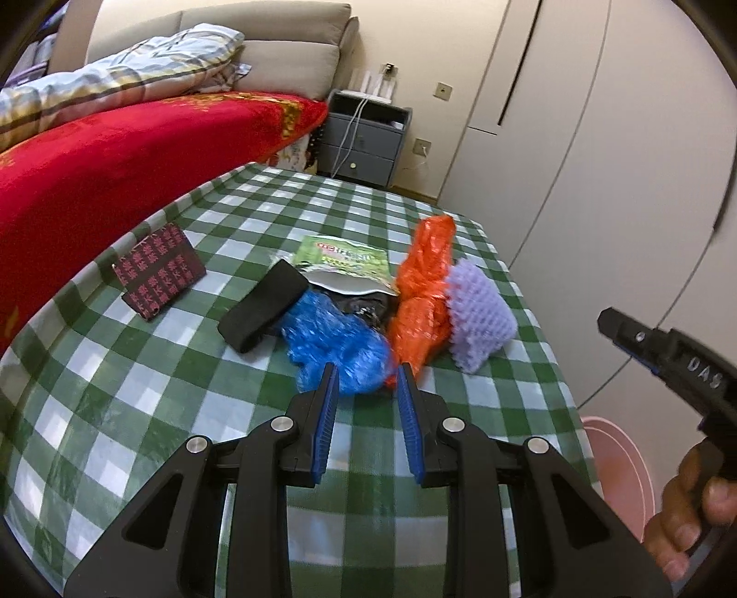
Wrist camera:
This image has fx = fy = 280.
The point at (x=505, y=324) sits 22.4 cm from the camera.
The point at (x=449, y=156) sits 134.9 cm from the camera.
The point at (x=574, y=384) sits 40.6 cm from the camera.
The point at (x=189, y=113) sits 28.7 cm from the camera.
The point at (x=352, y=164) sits 107.1 cm from the camera.
